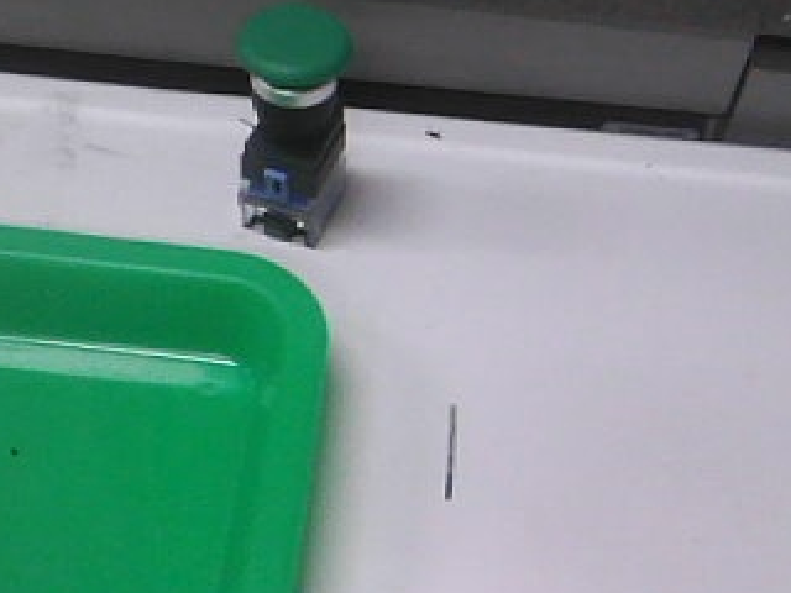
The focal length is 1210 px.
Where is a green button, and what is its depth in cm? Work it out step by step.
Location: (297, 45)
Edge pixels: (238, 45), (352, 45)
Size in pixels = 352 - 238 = 114 px
Real size ≈ 3.7 cm
Distance = focal length * real size / size in pixels = 1210 * 3.7 / 114 = 39.3 cm
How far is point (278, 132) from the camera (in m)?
0.412
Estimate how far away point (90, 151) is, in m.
0.469
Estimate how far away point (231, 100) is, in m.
0.493
